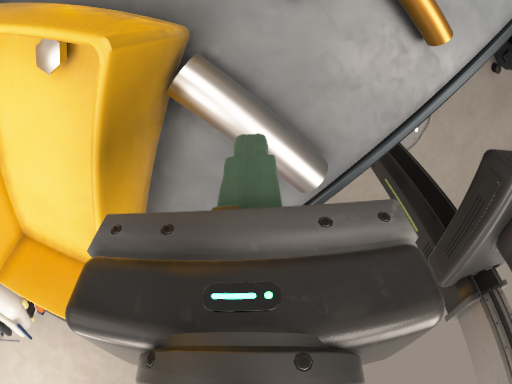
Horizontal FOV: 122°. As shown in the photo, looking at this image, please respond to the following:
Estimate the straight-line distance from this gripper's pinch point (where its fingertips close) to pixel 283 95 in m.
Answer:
0.157

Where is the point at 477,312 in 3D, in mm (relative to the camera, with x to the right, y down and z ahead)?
(459, 250, 301)

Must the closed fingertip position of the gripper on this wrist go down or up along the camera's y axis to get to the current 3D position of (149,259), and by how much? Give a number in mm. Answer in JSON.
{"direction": "down", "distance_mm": 51}

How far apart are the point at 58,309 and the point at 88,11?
605 millimetres

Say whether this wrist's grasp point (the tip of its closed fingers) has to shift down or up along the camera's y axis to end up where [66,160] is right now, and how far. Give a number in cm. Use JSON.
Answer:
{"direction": "up", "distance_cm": 2.4}

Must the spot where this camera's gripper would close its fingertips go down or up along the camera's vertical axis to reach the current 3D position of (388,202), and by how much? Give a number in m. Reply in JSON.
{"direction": "down", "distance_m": 0.034}

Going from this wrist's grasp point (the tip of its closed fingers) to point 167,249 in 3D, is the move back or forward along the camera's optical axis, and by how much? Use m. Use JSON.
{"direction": "back", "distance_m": 0.094}

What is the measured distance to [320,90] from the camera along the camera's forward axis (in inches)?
10.98

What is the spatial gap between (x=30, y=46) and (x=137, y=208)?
0.313 metres

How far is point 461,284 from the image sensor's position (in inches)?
14.16

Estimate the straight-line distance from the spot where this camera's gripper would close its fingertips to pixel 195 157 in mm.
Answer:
199

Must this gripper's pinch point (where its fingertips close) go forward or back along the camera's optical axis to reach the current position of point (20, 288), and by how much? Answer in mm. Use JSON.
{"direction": "forward", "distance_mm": 197}

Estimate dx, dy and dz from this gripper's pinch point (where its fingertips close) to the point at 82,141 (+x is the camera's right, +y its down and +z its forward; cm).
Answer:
(-26.9, -4.9, 14.3)

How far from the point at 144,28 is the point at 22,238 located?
70.6 centimetres

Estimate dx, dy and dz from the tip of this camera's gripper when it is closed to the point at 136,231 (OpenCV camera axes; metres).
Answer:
(-0.037, 0.044, -0.087)

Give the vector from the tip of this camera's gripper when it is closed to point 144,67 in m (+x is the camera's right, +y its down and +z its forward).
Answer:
(-0.080, -0.062, -0.013)

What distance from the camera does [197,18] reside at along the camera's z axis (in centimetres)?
22.0

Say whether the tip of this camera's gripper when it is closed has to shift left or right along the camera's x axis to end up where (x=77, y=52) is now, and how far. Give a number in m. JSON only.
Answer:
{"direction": "left", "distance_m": 0.234}

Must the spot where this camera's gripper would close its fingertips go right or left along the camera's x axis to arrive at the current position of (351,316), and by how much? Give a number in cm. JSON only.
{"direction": "right", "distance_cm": 2.5}

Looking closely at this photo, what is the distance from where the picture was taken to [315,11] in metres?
0.216
